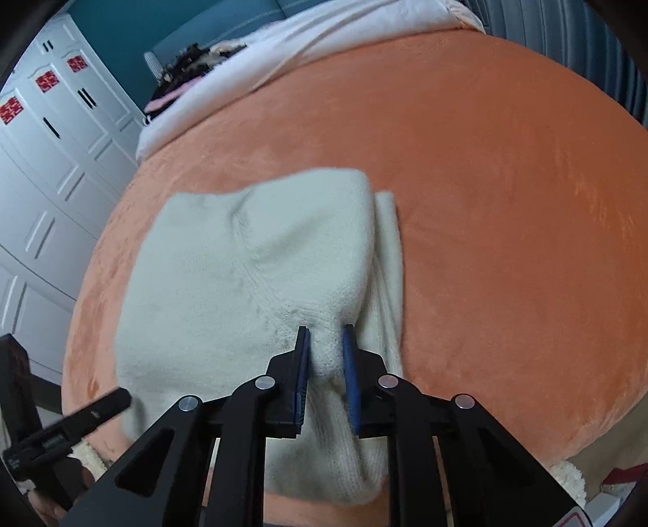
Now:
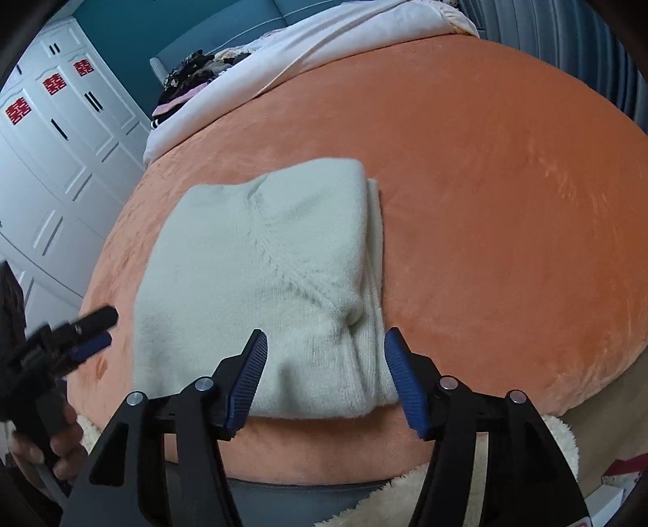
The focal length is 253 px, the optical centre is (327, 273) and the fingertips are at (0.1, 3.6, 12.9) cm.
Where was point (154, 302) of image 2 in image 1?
[137, 329]
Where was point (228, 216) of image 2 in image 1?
[209, 238]
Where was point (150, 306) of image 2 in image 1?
[132, 332]
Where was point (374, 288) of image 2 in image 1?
[391, 335]
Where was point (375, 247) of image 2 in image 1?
[392, 280]
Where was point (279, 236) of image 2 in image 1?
[264, 267]
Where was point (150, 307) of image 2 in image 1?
[133, 334]
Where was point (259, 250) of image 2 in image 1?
[242, 282]
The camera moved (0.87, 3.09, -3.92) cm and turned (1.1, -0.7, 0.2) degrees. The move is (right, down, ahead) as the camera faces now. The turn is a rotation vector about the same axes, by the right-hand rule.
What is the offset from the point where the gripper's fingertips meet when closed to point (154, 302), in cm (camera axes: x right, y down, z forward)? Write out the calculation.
Same point in image 1: (137, 329)
Lens distortion: too large to triangulate
Depth ≈ 19.5 cm
Right of the camera ≈ -16.1 cm
Down from the camera ≈ 2.7 cm
From the fingertips = (right, down, depth) - fingertips = (-16.1, 2.7, 19.5) - (0.1, 3.6, 12.9) = (-16.2, -0.9, 6.6) cm
Between the fingers? no
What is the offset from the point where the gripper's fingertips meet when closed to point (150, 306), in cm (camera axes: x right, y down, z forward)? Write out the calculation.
Same point in image 1: (132, 332)
Lens distortion: too large to triangulate
Depth ≈ 19.5 cm
Right of the camera ≈ -16.8 cm
Down from the camera ≈ 3.1 cm
From the fingertips = (right, down, depth) - fingertips = (-16.8, 3.1, 19.5) - (0.1, 3.6, 12.9) = (-16.9, -0.5, 6.6) cm
Between the fingers? no
